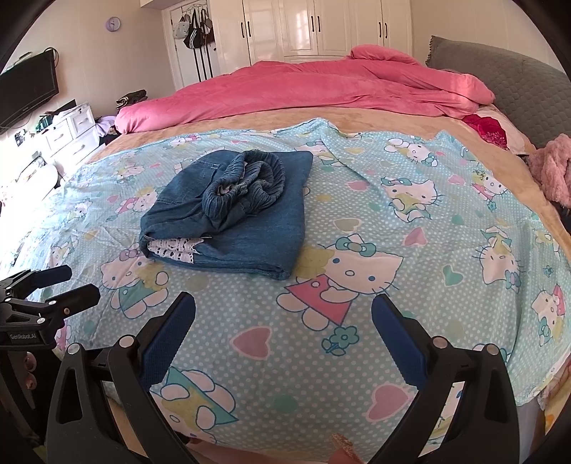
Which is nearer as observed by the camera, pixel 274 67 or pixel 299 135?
pixel 299 135

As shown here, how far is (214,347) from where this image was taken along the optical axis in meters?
0.15

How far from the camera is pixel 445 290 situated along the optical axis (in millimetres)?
161

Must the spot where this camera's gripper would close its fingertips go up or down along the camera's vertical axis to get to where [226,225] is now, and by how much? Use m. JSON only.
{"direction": "up", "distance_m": 0.046}

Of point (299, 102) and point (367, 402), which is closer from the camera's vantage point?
point (367, 402)

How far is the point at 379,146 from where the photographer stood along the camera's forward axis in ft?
1.28

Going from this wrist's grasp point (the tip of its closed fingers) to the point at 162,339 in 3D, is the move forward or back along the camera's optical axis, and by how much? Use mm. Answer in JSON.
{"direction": "back", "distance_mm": 57}

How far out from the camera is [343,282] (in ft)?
0.60

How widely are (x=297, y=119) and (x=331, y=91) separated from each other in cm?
23.7

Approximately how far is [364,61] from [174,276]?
1.16 meters

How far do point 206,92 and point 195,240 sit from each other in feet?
2.46

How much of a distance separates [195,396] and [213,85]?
3.161 feet

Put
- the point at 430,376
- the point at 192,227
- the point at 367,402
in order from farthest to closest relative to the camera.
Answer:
1. the point at 192,227
2. the point at 367,402
3. the point at 430,376

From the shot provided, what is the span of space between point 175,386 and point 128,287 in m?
0.13

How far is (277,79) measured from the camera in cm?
64.6

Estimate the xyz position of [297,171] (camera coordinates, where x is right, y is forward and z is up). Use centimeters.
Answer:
(1.9, 28.9, 8.6)

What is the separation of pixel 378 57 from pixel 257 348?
1.19 metres

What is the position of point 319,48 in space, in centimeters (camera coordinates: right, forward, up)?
(42.0, 181.5, 214.6)

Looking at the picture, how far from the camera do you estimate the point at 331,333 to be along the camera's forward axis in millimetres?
152

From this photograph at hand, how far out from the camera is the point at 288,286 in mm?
186

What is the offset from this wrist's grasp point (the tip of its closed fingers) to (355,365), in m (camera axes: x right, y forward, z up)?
(0.051, 0.004, -0.058)

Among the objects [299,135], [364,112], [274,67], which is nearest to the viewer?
[299,135]

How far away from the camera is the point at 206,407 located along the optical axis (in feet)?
0.41

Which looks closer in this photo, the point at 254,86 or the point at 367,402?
the point at 367,402

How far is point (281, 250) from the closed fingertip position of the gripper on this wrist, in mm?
73

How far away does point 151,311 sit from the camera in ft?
0.59

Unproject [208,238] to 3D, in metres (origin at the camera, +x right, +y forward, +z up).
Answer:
(-0.077, 0.218, -0.004)
